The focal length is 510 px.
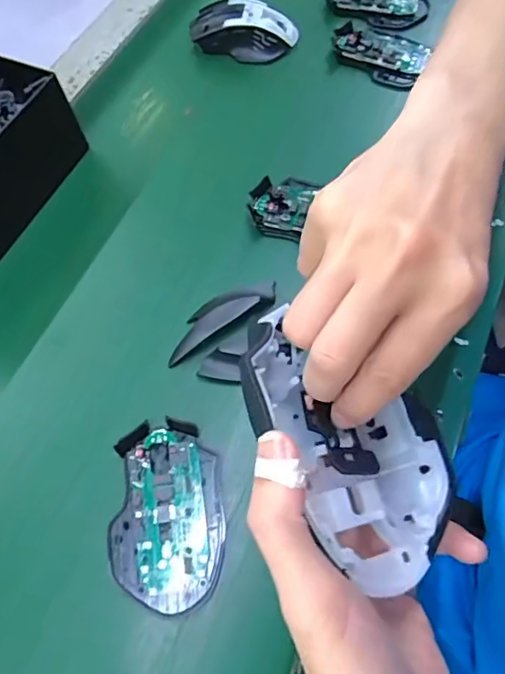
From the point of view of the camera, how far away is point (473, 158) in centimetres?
18.6

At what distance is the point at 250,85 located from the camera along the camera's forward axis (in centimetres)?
53.3

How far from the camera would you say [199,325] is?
1.306 ft

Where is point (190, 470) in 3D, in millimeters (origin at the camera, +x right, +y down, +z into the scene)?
(-42, 89, 360)

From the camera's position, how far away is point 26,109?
41.2 centimetres

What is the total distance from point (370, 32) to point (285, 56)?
0.10m

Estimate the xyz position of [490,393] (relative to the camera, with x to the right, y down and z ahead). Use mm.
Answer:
(228, 51, 490)

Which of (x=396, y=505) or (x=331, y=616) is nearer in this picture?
(x=331, y=616)

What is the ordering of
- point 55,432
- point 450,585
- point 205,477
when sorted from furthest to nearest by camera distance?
1. point 55,432
2. point 450,585
3. point 205,477

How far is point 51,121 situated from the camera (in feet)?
1.42

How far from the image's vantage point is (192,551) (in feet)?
1.12

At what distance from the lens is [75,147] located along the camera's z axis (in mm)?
463

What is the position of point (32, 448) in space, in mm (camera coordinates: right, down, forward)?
(-187, 92, 448)

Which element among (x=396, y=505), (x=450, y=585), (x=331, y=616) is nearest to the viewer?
(x=331, y=616)

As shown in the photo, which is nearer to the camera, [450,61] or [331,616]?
[331,616]

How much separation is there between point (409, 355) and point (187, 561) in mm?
232

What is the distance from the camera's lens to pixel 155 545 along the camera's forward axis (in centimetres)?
34.0

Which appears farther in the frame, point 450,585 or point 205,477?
point 450,585

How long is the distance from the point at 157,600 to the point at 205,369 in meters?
0.15

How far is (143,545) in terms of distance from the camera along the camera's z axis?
341mm

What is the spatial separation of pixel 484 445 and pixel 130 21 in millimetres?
582

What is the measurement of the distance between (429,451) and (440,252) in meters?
0.09

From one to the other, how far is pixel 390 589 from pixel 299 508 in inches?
1.95
